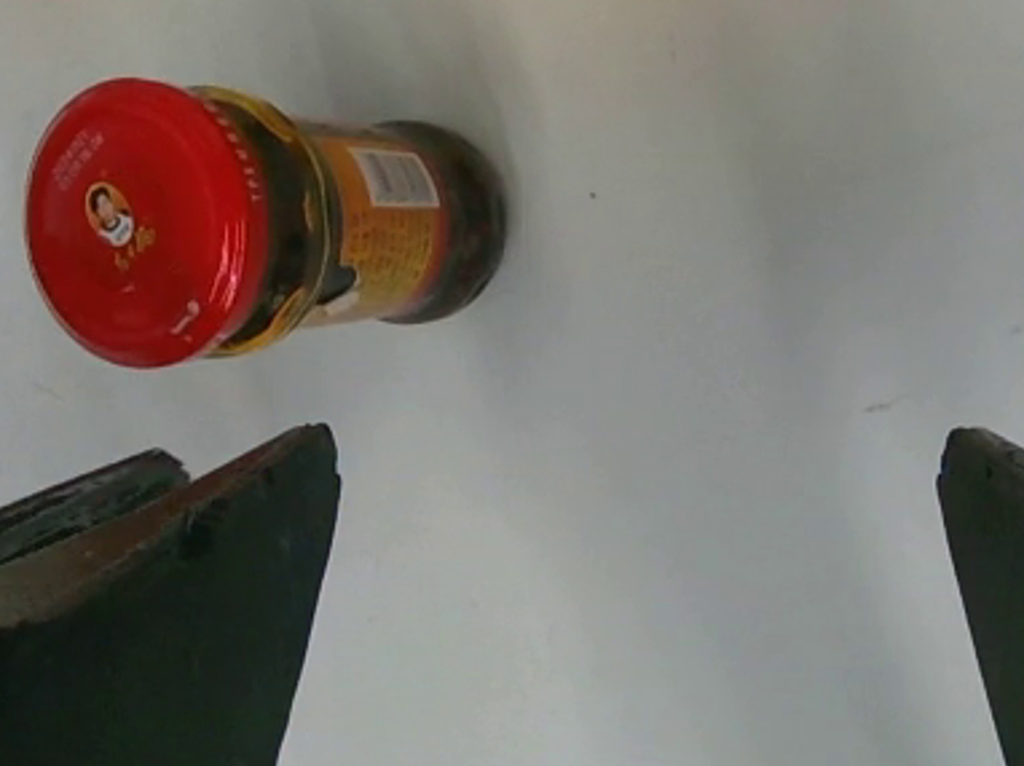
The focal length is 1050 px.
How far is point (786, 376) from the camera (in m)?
0.323
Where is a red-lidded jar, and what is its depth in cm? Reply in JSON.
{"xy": [199, 223], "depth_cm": 22.6}
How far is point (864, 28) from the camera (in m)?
0.306
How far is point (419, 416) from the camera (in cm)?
36.8
